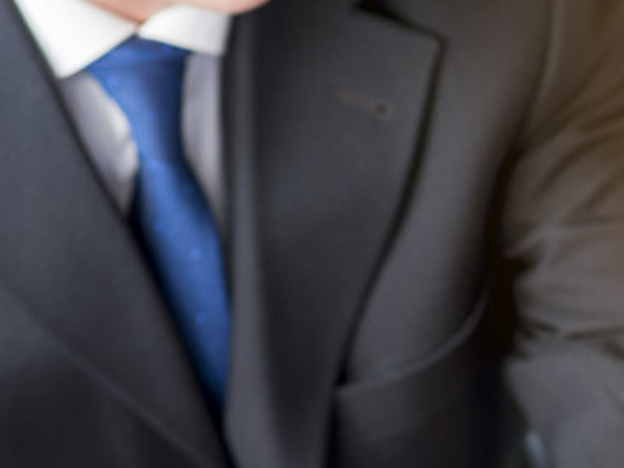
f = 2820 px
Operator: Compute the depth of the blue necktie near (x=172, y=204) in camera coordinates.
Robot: 125.2 cm or so.
